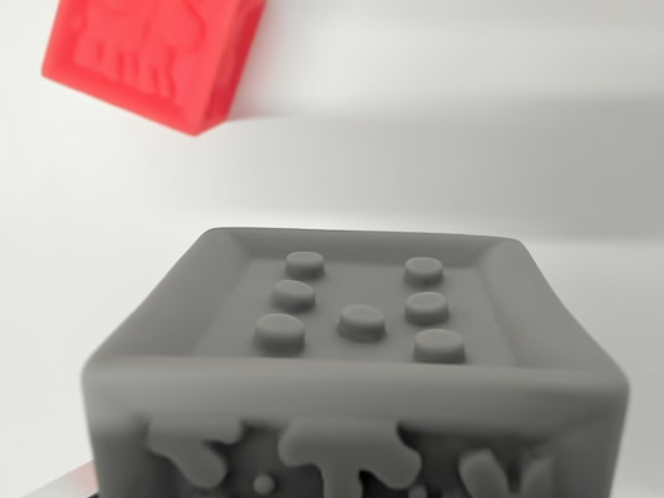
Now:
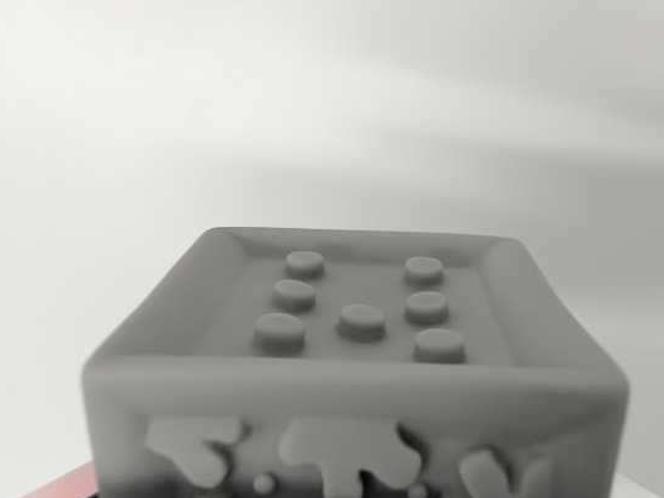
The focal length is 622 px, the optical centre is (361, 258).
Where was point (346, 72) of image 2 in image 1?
[408, 165]
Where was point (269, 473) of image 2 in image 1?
moved
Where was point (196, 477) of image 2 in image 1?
moved
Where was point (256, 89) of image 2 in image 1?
[330, 194]
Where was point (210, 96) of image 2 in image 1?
[289, 208]
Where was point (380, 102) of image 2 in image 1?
[443, 186]
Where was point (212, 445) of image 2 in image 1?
moved
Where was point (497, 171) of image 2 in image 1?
[560, 229]
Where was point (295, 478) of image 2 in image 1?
moved
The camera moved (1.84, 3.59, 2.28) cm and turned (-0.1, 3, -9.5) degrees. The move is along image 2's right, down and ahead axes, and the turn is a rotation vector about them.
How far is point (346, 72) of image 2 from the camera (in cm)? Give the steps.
In image 1: (408, 165)
Lens distortion: small
Without the rotation = (408, 165) rotated by (0.1, -3, 9.5) degrees = (390, 171)
Parallax in y = 171 - 72 = 99 px
Pixels from centre = 171 - 258 = -87 px
Depth = (focal length * move down - pixels from centre * move ahead) / parallax = (622 * 3.59 - (-87) * 2.28) / 99 = (2232.98 - (-198.36)) / 99 = 2431.34 / 99 = 24.6 cm
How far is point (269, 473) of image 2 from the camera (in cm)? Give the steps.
In image 1: it moved, so can't triangulate
Depth by eye: about 7.2 cm
